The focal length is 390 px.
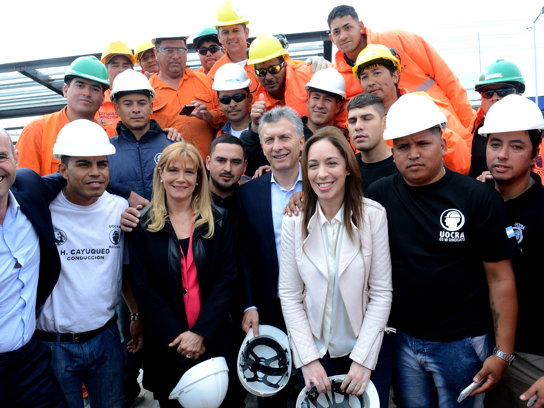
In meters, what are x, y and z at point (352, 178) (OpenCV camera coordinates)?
(0.52, -0.16, 2.51)

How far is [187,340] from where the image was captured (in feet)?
8.89

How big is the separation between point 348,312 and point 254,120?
224cm

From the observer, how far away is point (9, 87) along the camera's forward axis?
8.10 meters

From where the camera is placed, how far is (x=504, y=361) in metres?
2.27

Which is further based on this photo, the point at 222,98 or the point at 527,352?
the point at 222,98

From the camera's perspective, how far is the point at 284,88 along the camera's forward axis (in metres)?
4.65

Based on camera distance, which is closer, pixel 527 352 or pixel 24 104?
pixel 527 352

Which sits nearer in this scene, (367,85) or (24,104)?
(367,85)

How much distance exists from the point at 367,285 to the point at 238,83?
109 inches

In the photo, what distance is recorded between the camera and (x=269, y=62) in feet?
14.5

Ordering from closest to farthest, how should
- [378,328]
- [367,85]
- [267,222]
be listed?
[378,328] < [267,222] < [367,85]

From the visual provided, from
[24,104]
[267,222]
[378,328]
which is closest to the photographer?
[378,328]

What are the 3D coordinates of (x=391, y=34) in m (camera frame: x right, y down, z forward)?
(1.40, -1.97, 4.54)

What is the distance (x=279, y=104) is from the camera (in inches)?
184

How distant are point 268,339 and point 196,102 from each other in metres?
2.86

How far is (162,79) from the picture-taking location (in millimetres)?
4876

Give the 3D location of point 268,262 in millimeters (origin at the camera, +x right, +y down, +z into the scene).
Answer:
(-26, 466, 3082)

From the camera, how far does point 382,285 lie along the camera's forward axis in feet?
7.95

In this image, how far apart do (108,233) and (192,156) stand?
0.84 m

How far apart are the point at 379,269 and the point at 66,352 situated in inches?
85.9

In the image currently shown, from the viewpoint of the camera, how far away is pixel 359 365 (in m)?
2.35

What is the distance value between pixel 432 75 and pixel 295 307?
11.0ft
